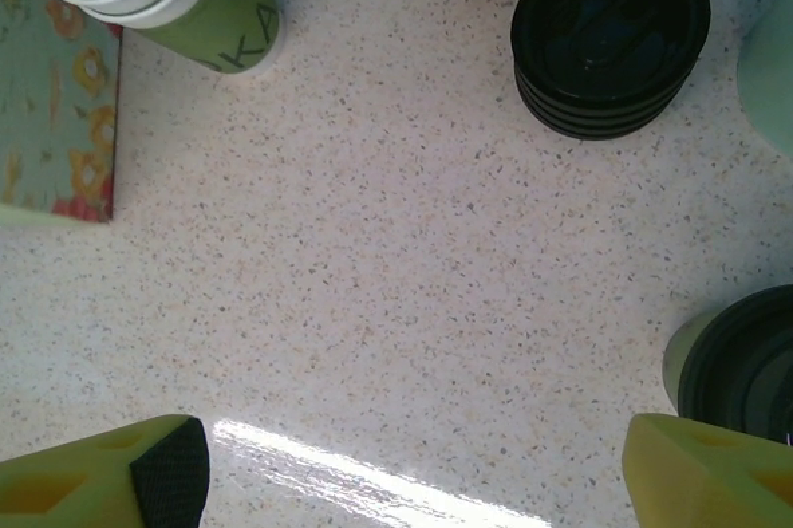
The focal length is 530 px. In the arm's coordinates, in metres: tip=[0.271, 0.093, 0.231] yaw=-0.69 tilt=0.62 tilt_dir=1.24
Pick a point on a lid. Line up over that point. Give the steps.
Lid: pixel (611, 22)
Where the gripper would land: (503, 347)
Offset right in the picture ≈ 0.064 m
Offset up in the picture ≈ 0.167 m
Picture right, in the arm's axes = (cos(yaw), sin(yaw)) = (cos(-0.69), sin(-0.69)) = (0.771, -0.637)
Picture up, in the arm's axes = (-sin(yaw), cos(yaw)) = (0.637, 0.771)
Move = offset right × picture right + offset up × picture up = 0.064 × (0.771, -0.637) + 0.167 × (0.637, 0.771) = (0.156, 0.088) m
Goal = tip + move = (0.271, 0.093) + (0.156, 0.088) = (0.427, 0.181) m
Length of the move = √(0.156² + 0.088²) = 0.179 m
Lined up before the move (within 0.02 m)? 0.179 ≥ 0.02, so no
